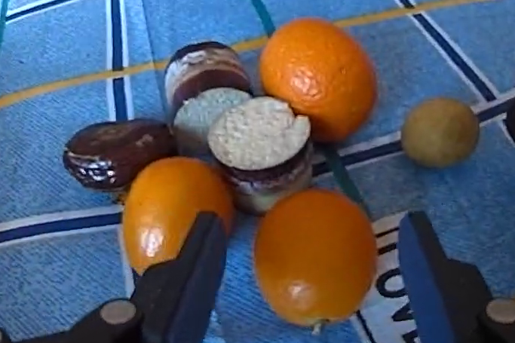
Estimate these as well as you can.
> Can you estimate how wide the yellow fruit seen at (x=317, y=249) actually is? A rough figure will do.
Probably around 3 centimeters.
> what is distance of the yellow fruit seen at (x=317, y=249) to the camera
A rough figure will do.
Depth: 12 centimeters.
